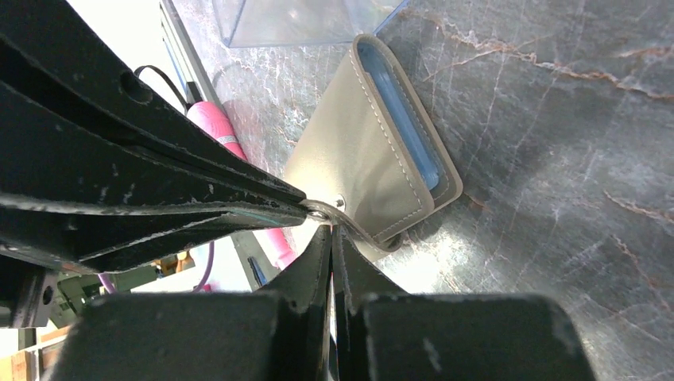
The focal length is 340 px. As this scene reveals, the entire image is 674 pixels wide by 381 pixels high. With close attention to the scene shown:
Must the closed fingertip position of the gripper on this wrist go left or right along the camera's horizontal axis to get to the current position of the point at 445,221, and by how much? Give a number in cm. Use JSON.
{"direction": "right", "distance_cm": 4.4}

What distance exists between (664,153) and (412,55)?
0.08 meters

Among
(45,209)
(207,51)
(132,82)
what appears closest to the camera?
(45,209)

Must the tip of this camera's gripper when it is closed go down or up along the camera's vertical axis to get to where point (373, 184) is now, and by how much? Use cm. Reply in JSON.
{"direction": "up", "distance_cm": 2.0}

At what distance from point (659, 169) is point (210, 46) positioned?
38.8 centimetres

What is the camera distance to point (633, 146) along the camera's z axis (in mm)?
80

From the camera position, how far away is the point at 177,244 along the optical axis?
133mm

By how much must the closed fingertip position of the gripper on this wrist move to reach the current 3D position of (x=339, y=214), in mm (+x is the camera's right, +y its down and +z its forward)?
(3, -8, -7)

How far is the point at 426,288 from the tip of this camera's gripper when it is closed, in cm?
4.9

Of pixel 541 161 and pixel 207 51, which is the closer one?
pixel 541 161

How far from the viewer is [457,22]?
0.369 ft

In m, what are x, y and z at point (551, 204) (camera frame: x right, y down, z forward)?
(0.063, 0.004, 0.099)

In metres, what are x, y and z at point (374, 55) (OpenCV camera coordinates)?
(0.015, -0.054, 0.134)

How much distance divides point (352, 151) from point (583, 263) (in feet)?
0.28

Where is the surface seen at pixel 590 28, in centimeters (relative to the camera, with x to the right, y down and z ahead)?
(6.2, -4.0, 8.2)

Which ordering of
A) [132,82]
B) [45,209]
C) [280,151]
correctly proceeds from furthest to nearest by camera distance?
1. [280,151]
2. [132,82]
3. [45,209]

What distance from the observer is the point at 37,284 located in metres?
0.11

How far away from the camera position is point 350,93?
0.445 ft

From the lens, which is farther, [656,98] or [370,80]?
[370,80]

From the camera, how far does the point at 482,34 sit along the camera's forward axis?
10.6 cm

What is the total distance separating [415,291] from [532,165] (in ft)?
0.27

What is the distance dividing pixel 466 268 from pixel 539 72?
0.237 feet

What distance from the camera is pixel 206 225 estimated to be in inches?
5.27

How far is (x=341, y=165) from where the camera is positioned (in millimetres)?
152

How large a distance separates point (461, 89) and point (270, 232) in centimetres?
22.1

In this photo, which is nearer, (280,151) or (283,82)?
(283,82)

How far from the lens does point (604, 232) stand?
0.291ft
